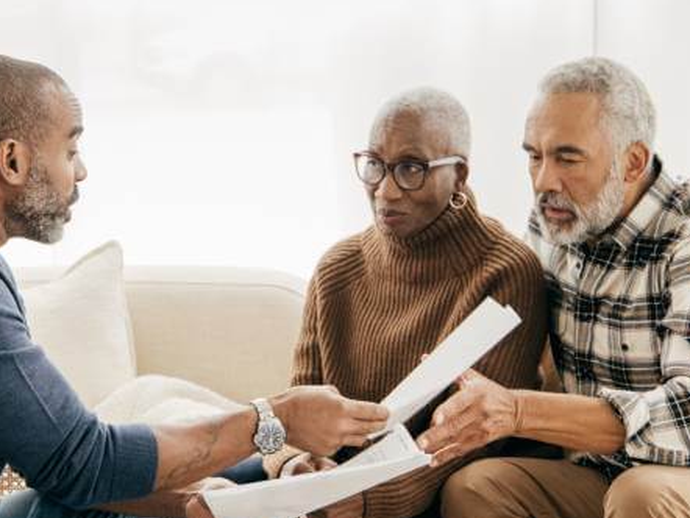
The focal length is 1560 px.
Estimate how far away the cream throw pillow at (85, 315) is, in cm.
292.4
